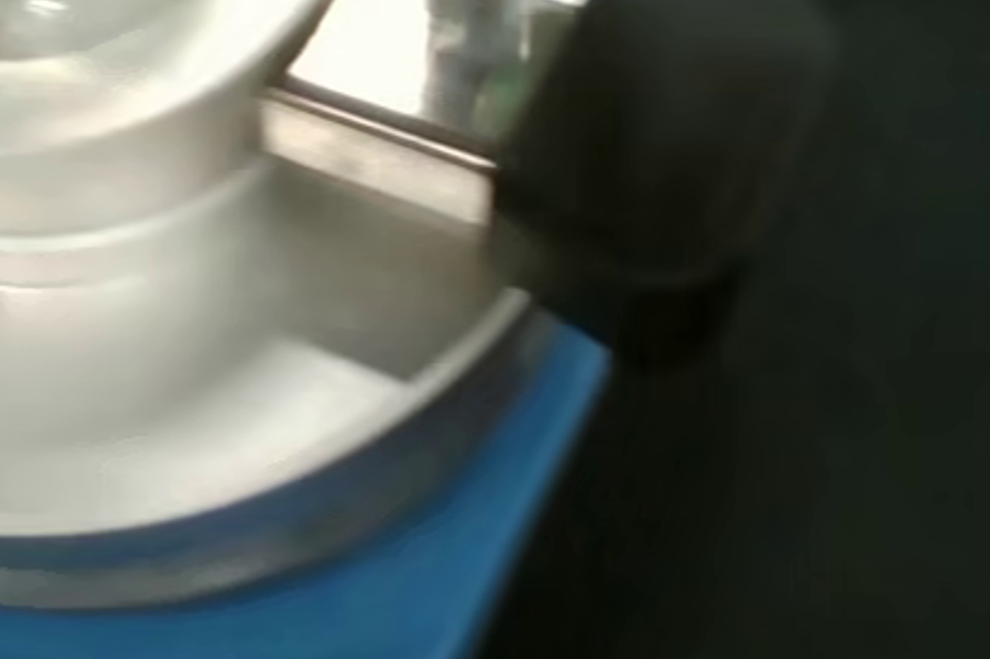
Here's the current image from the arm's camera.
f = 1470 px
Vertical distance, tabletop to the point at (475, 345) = 3.6 inches
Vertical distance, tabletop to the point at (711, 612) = 0.0 inches
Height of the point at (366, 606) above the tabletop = 2.3 inches
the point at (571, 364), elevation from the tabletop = 2.2 inches
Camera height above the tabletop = 9.9 inches
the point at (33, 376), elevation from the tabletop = 3.7 inches
